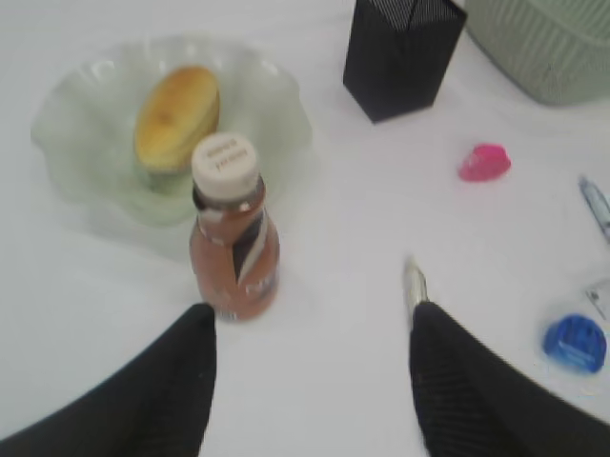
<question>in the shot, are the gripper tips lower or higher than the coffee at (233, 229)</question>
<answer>lower</answer>
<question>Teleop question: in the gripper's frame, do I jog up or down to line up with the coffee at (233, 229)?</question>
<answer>down</answer>
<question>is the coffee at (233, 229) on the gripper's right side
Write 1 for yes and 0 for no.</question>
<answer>0</answer>
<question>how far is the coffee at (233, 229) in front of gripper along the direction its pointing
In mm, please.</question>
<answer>127</answer>
